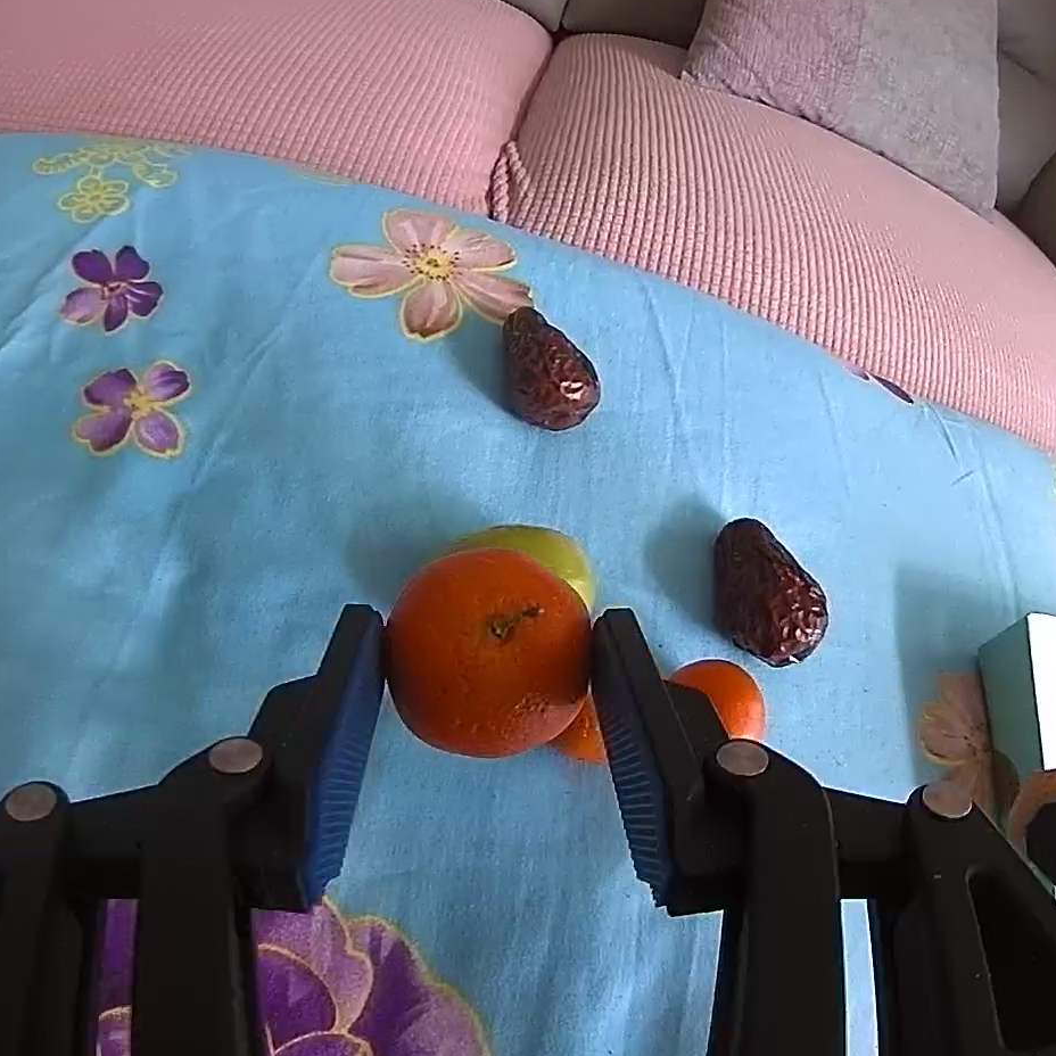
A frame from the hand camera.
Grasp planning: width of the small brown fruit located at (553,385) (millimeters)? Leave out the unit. 43
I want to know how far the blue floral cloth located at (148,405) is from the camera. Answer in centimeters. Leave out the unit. 21.8
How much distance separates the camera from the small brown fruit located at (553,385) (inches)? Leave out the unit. 9.7
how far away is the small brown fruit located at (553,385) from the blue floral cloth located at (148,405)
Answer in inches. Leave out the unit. 5.6
